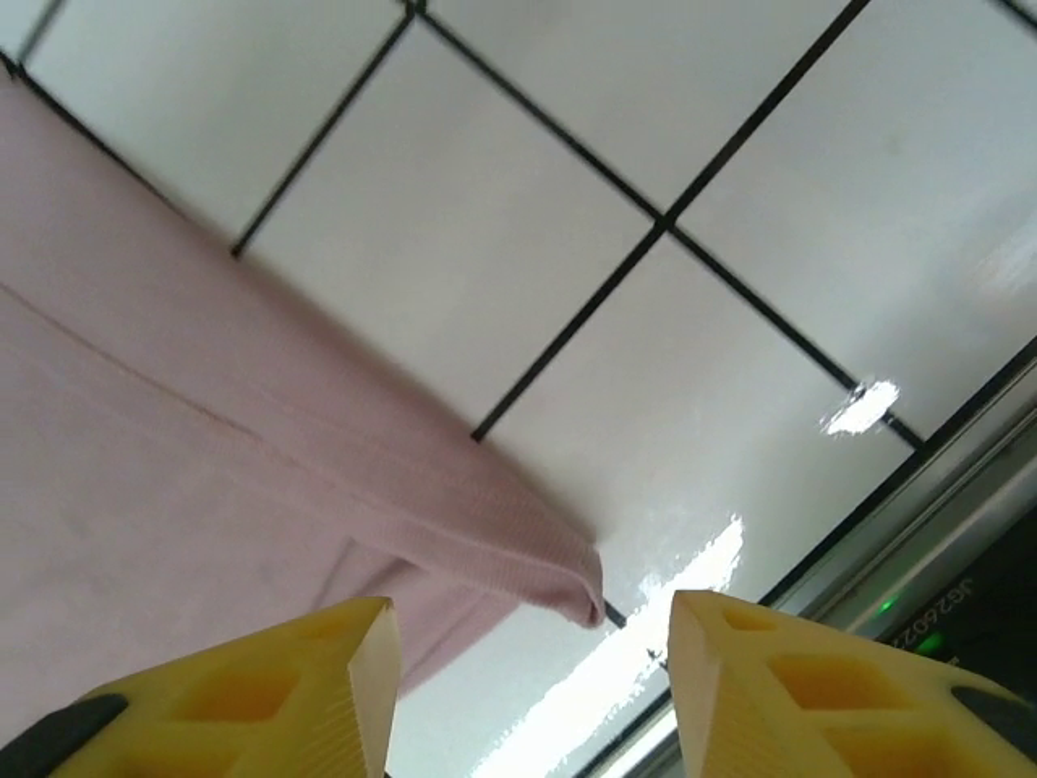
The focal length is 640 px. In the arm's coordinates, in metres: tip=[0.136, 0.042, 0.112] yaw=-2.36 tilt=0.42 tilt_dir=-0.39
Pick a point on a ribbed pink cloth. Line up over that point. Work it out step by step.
Ribbed pink cloth: pixel (221, 474)
Spot straight below the gripper: (588, 478)
Offset right in the image ≈ -0.125 m
Offset up in the image ≈ -0.001 m
Image right, in the arm's axes = (cos(yaw), sin(yaw)) = (cos(-2.36), sin(-2.36)) = (-0.710, -0.704)
Image up, in the arm's axes = (-sin(yaw), cos(yaw)) = (0.704, -0.710)
Move = offset right × image right + offset up × image up = -0.125 × (-0.710, -0.704) + (-0.001) × (0.704, -0.710) = (0.088, 0.089) m
Goal = tip + move = (0.136, 0.042) + (0.088, 0.089) = (0.224, 0.131) m
Length of the move = √(0.088² + 0.089²) = 0.125 m
Already lined up (within 0.02 m)? 0.125 ≥ 0.02, so no
